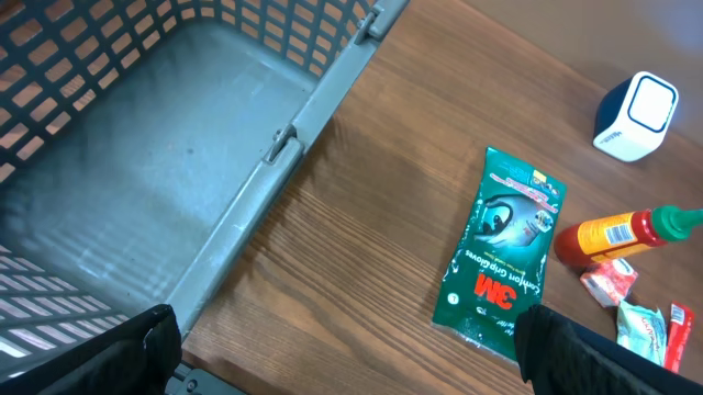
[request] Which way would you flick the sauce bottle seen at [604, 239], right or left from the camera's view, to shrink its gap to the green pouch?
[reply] left
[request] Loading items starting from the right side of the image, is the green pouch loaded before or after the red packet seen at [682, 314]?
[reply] after
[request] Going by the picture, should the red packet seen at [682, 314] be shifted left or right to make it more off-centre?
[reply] right
